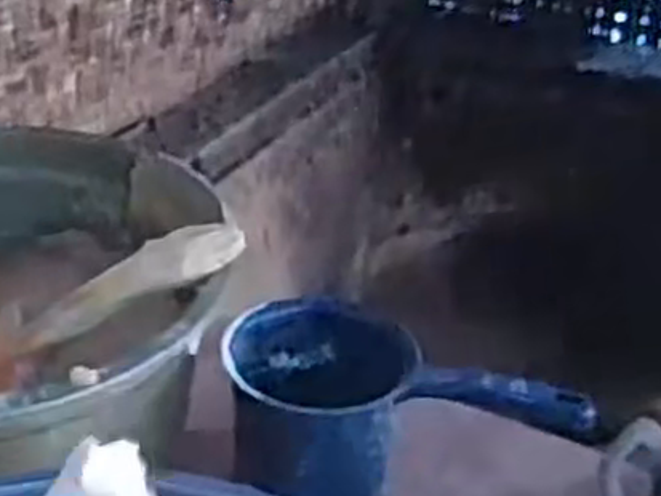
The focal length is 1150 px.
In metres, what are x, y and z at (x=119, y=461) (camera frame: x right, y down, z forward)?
(-0.063, 0.063, 0.333)

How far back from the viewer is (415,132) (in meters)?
2.257

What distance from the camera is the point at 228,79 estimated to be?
1.801 meters

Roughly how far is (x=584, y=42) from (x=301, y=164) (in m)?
0.555

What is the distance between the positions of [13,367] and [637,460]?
46.4 centimetres

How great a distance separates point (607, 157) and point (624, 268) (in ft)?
0.763

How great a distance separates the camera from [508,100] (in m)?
2.221

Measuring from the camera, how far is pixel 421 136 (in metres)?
2.261

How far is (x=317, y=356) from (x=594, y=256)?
1481 millimetres

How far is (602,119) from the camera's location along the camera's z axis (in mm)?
2179

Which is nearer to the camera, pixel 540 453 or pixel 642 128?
pixel 540 453

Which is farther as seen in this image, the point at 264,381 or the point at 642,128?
the point at 642,128

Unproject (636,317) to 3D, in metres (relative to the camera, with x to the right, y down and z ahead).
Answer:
(0.577, 0.137, 2.283)

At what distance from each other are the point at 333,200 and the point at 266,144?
28.9 cm

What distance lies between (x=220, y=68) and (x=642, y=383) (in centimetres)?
101.5

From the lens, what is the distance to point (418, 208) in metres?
2.256

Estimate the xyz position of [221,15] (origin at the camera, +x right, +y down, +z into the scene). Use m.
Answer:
(-0.172, -0.359, 1.801)

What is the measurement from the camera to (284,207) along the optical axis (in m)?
1.934

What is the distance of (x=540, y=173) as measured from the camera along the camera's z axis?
2263 millimetres

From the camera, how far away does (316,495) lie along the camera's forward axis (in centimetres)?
85.1
